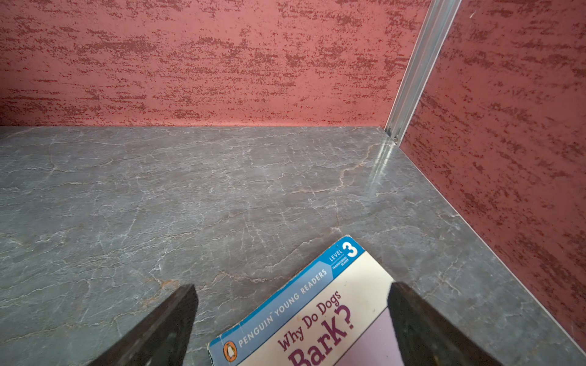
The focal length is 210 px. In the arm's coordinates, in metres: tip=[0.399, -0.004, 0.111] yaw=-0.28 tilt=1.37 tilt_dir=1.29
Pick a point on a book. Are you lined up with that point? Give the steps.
Book: at (324, 323)
Going straight down, the gripper lands at: (285, 357)
Offset right in the image ≈ 0.031 m
Offset up in the image ≈ 0.019 m
Image right, in the arm's axes = (cos(yaw), sin(yaw)) = (cos(-0.28), sin(-0.28)) = (0.961, -0.276)
Image up, in the arm's axes = (-sin(yaw), cos(yaw)) = (0.276, 0.961)
Move = offset right × image right + offset up × image up = 0.031 × (0.961, -0.276) + 0.019 × (0.276, 0.961) = (0.035, 0.010) m
Target = tip + move = (0.399, -0.004) + (0.035, 0.010) = (0.434, 0.006) m
Length of the move = √(0.035² + 0.010²) = 0.036 m
Lined up (within 0.02 m)? 0.036 ≥ 0.02, so no
